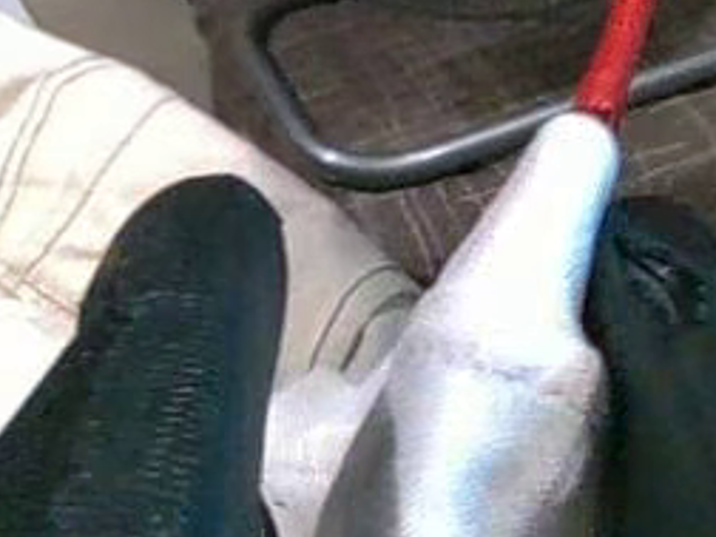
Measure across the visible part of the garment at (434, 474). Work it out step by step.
Actual size ≈ 1.8 cm
Opposite edges: (348, 452), (593, 516)
Apparent size = √((593 − 348)² + (516 − 452)²) = 253 px
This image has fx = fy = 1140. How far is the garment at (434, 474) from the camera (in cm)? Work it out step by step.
Depth = focal length × actual size / apparent size = 1140 × 1.8 / 253 = 8.1 cm
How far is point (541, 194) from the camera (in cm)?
8.7
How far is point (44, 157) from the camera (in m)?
0.402
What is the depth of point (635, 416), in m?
0.076
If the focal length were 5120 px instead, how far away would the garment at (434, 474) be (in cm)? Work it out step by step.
Depth = focal length × actual size / apparent size = 5120 × 1.8 / 253 = 36.4 cm
